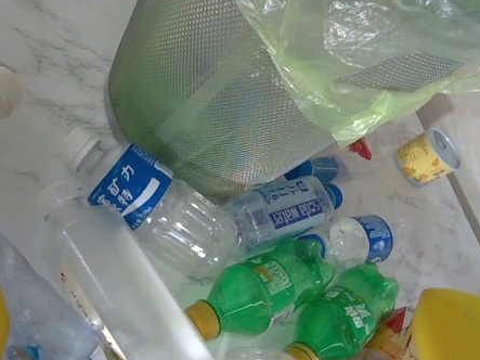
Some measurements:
**Horizontally, is the white-capped bottle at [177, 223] on the left of the gripper? True or false?**
True

**Express, in the camera's frame, the shift needed to bring the white-capped bottle at [177, 223] to the location of the yellow cap at [203, 316]: left/right, up/down, forward/back. (in m)**
right by 0.021, then down by 0.069, then back by 0.016

